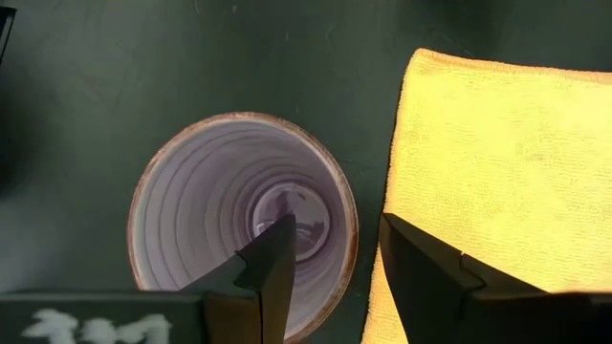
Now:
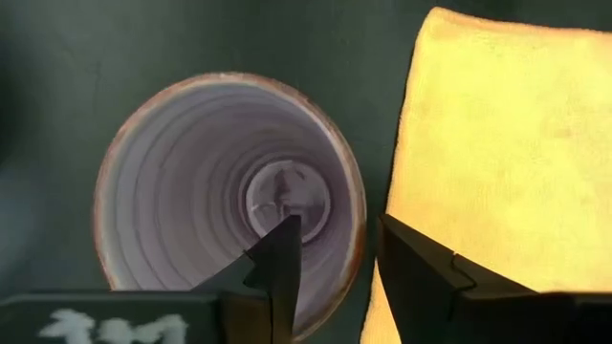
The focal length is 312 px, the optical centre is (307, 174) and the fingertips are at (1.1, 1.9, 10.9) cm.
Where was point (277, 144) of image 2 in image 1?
[281, 170]
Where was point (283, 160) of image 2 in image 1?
[286, 183]
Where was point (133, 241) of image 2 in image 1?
[158, 254]
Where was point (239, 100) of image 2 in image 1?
[249, 134]
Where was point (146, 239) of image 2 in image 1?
[168, 252]
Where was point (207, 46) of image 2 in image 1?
[220, 88]
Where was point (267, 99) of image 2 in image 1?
[272, 133]
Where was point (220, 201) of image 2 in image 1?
[229, 217]
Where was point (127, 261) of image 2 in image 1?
[154, 271]
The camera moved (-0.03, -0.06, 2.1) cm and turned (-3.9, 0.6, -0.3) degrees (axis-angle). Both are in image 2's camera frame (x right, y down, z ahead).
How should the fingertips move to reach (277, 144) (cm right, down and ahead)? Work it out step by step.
Same point in image 1: (281, 170)
Lens distortion: small
Corrected for the turn = (281, 170) rotated by (3.9, -0.6, 0.3) degrees = (278, 149)
Parallax in y = 149 − 144 = 5 px, too small to triangulate
Depth by eye ≈ 14.9 cm
Right of the camera = (x − centre x) × depth ÷ focal length = (277 − 307) × 14.9 ÷ 312 = -1.4 cm
Down from the camera = (y − centre y) × depth ÷ focal length = (144 − 174) × 14.9 ÷ 312 = -1.4 cm
From the fingertips = (right, down, depth) − fingertips = (-1.4, -1.4, 14.9) − (1.1, 1.9, 10.9) = (-2.5, -3.3, 4.0) cm
Would closing now pinch that exact spot? no
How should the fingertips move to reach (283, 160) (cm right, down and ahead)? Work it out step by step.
Same point in image 1: (286, 183)
Lens distortion: small
Corrected for the turn = (286, 183) rotated by (3.9, -0.6, 0.3) degrees = (283, 162)
Parallax in y = 162 − 160 = 2 px, too small to triangulate
Depth by eye ≈ 16.5 cm
Right of the camera = (x − centre x) × depth ÷ focal length = (283 − 307) × 16.5 ÷ 312 = -1.3 cm
Down from the camera = (y − centre y) × depth ÷ focal length = (160 − 174) × 16.5 ÷ 312 = -0.7 cm
From the fingertips = (right, down, depth) − fingertips = (-1.3, -0.7, 16.5) − (1.1, 1.9, 10.9) = (-2.4, -2.6, 5.6) cm
Would closing now pinch that exact spot? no
